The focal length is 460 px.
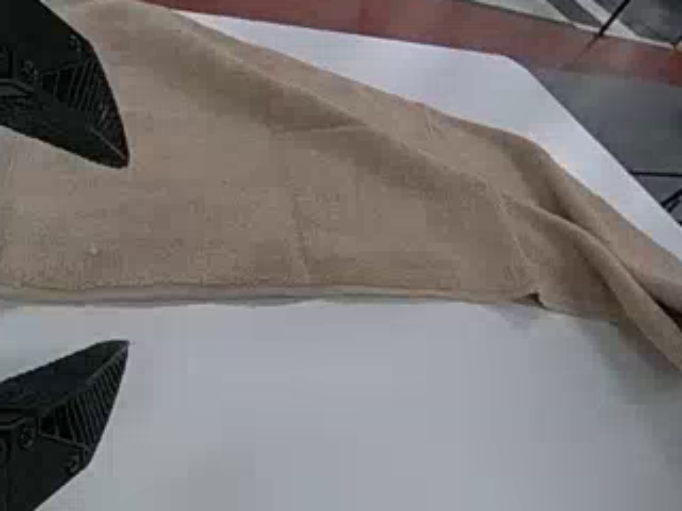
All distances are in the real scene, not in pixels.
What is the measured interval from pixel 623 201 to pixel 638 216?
23 millimetres

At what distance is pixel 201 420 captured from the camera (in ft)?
0.739

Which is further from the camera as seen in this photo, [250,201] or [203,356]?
[250,201]

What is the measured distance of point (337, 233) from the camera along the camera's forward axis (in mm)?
343

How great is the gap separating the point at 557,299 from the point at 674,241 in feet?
0.863

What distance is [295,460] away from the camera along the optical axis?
0.766 ft

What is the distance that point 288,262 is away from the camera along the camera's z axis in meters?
0.307

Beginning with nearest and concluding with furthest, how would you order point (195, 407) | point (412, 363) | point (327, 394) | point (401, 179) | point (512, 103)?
point (195, 407)
point (327, 394)
point (412, 363)
point (401, 179)
point (512, 103)

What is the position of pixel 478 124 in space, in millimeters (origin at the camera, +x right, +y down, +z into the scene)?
(155, -150, 541)

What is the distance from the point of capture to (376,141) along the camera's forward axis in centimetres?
41.6

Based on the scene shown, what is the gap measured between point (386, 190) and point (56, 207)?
0.828ft

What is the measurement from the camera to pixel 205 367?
0.795ft

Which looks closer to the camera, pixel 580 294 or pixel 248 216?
pixel 248 216

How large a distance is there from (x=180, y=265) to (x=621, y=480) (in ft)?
1.034

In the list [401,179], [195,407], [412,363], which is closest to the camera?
[195,407]

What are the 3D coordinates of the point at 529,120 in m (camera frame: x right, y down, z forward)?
(0.241, -0.175, 0.616)

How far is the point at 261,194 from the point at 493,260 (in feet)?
0.665

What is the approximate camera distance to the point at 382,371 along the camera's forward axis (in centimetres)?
28.9

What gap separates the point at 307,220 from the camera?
338 millimetres

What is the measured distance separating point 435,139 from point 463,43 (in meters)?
2.988

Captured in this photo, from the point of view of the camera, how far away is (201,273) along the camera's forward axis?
0.895 ft

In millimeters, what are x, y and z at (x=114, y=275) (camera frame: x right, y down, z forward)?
(-127, 11, 248)
